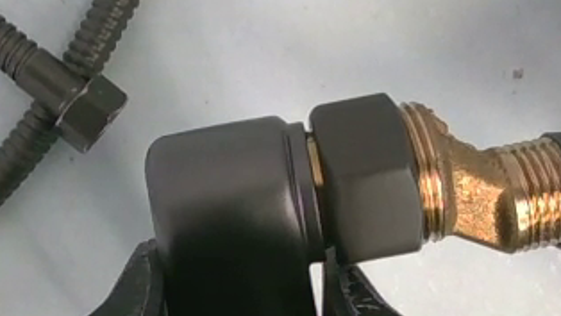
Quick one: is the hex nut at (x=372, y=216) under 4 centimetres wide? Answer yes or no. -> Yes.
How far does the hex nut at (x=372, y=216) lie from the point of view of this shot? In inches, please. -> 4.5 inches.
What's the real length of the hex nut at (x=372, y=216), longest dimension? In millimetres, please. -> 27 millimetres.
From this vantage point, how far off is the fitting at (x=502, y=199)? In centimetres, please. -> 12.0 centimetres.
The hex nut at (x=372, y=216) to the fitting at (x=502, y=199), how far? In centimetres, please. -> 2.4 centimetres.
